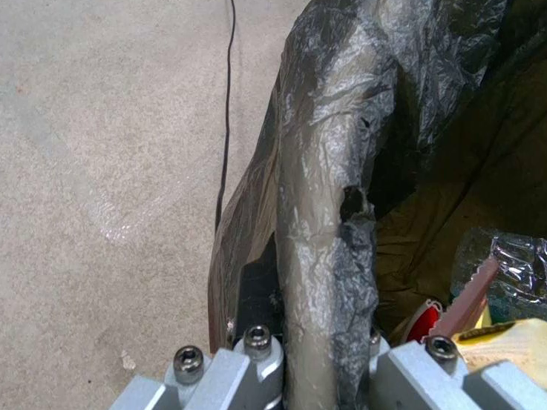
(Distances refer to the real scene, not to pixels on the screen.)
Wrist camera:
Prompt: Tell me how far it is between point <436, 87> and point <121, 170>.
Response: About 67.9 centimetres.

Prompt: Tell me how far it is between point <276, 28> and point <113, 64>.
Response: About 43.5 centimetres.

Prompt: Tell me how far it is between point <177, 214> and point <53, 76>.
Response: About 47.9 centimetres.

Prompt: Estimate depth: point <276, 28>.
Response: About 101.1 centimetres.

